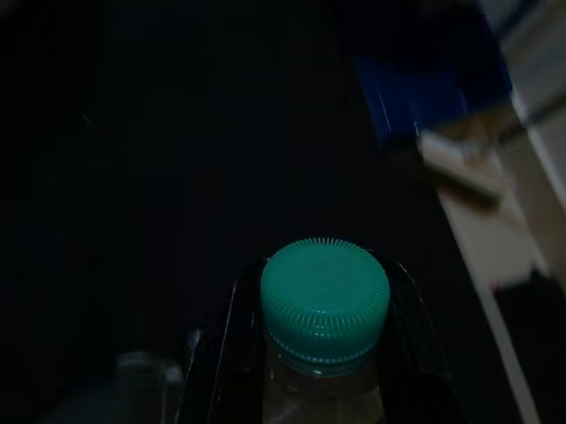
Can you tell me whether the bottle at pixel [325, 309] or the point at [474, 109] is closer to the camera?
The bottle at pixel [325, 309]
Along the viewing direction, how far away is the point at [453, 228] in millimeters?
721 mm
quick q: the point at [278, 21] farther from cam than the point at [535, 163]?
Yes
